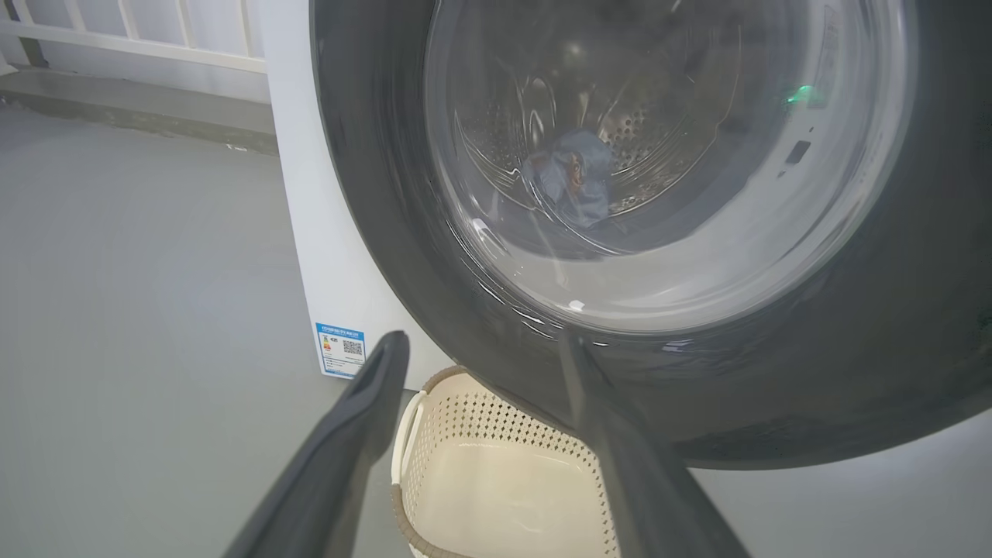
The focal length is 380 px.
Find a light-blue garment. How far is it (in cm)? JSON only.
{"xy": [583, 206], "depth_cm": 42.6}
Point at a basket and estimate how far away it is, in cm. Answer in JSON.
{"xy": [497, 483], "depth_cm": 50.4}
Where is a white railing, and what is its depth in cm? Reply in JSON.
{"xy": [156, 51], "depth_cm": 96.2}
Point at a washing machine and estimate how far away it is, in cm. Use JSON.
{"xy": [621, 214], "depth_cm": 42.1}
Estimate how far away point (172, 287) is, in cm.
66.1
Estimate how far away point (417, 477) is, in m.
0.448
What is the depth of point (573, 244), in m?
0.419
